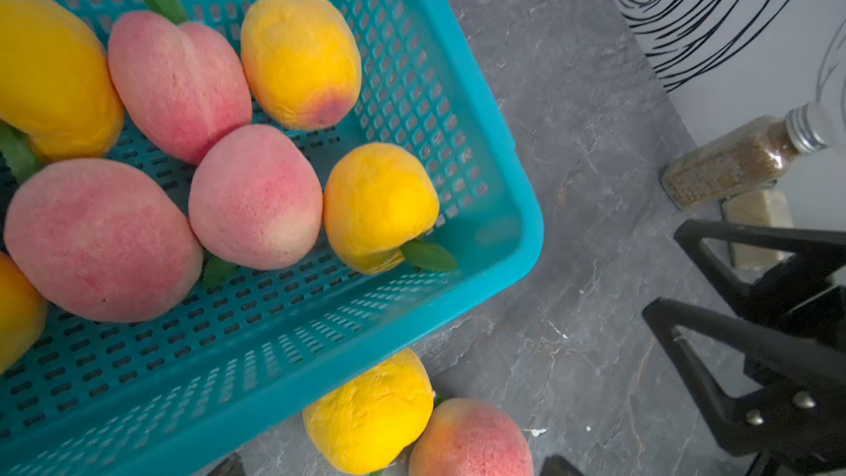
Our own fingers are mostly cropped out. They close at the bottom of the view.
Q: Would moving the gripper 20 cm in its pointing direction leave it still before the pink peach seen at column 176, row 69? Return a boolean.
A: False
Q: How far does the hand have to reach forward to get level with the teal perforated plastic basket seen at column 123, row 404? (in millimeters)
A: The teal perforated plastic basket seen at column 123, row 404: 81 mm.
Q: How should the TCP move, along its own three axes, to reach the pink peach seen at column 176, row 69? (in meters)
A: Measured from the fingertips in the end effector's frame, the pink peach seen at column 176, row 69 lies 0.111 m to the left, 0.103 m up and 0.136 m forward.
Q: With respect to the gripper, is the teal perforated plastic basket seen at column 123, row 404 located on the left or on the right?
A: That's left.
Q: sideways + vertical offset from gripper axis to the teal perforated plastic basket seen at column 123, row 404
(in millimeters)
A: To center the teal perforated plastic basket seen at column 123, row 404 on the tool axis, the gripper moves 157 mm to the left and 59 mm down.
